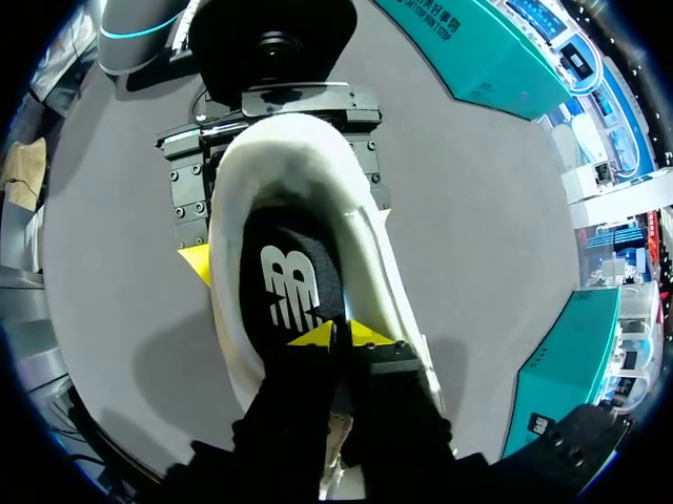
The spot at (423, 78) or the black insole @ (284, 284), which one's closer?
The black insole @ (284, 284) sits closer.
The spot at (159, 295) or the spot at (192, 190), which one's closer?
The spot at (192, 190) sits closer.
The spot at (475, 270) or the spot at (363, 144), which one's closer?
The spot at (363, 144) sits closer.
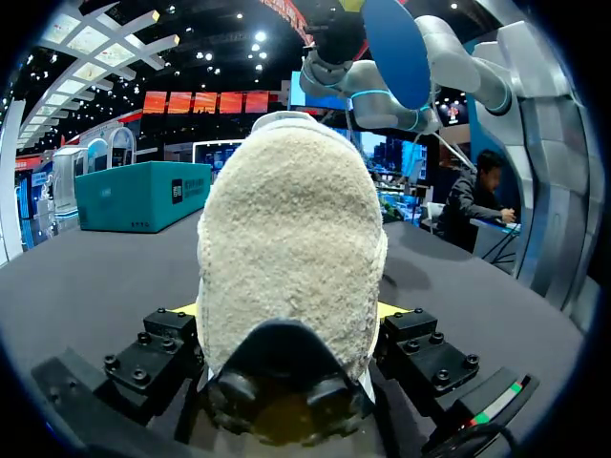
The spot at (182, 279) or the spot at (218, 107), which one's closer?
The spot at (182, 279) sits closer.
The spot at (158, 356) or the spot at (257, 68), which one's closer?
The spot at (158, 356) sits closer.
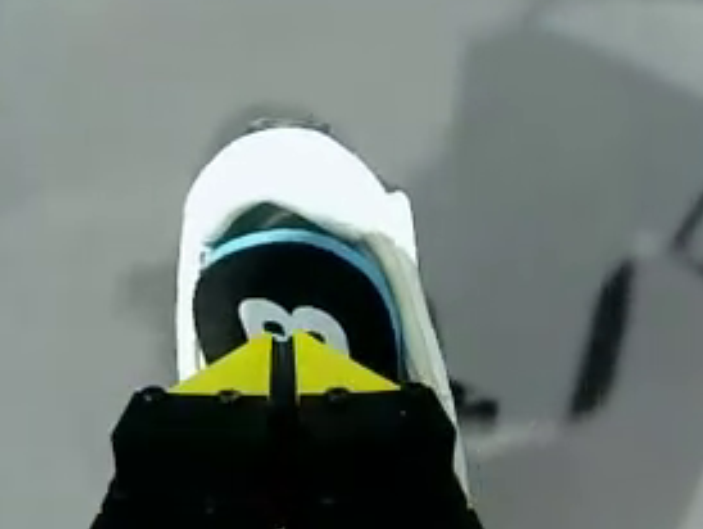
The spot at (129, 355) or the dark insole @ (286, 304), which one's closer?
The dark insole @ (286, 304) sits closer.
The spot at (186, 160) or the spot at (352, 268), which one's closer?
The spot at (352, 268) sits closer.
